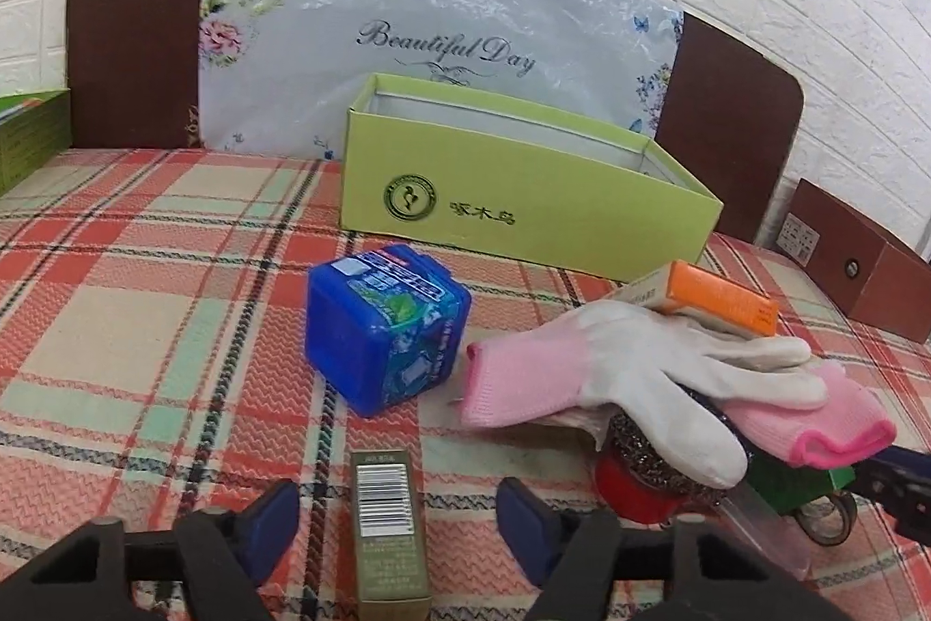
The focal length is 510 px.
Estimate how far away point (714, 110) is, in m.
0.44
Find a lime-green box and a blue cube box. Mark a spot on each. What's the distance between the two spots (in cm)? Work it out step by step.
Lime-green box: at (453, 164), depth: about 31.3 cm
Blue cube box: at (384, 313), depth: about 20.2 cm
Gap in the image plane: about 11.7 cm
Depth gap = 31.3 - 20.2 = 11.1 cm
Distance = sqrt(gap in the image plane^2 + depth gap^2) = sqrt(11.7^2 + 11.1^2) = 16.1 cm
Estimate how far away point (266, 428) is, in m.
0.21
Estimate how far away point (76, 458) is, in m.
0.18
